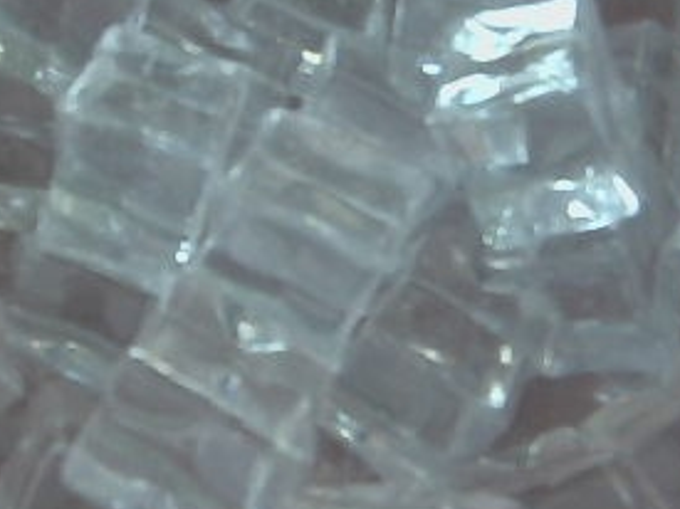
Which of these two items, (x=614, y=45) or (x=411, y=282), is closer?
(x=411, y=282)

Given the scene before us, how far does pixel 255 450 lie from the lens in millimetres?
129

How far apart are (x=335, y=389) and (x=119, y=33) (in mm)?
52

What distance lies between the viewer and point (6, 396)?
0.440 feet

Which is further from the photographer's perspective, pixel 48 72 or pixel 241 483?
pixel 48 72

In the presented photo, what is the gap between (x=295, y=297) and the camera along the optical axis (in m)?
0.14

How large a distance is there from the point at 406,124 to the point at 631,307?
0.123ft

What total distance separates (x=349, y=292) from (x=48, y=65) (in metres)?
0.05

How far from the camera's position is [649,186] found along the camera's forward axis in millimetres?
153

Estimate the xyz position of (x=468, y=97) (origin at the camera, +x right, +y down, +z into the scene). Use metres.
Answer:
(0.016, -0.020, 0.147)

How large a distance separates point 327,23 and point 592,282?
49 millimetres

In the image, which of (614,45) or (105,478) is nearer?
(105,478)

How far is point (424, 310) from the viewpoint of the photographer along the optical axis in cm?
14.2

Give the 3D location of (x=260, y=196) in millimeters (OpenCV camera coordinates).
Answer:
(-9, -7, 136)

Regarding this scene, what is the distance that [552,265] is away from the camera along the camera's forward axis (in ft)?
0.49

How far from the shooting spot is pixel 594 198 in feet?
0.48

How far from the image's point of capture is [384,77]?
0.500 ft

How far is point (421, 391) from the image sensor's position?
0.14 m

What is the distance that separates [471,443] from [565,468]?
1.1 centimetres

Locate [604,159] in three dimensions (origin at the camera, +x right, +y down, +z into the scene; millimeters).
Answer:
(32, -12, 146)

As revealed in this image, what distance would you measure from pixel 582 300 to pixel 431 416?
2.6 cm
